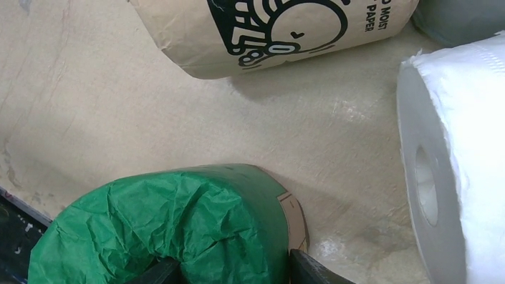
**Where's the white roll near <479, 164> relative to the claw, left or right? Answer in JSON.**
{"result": "right"}

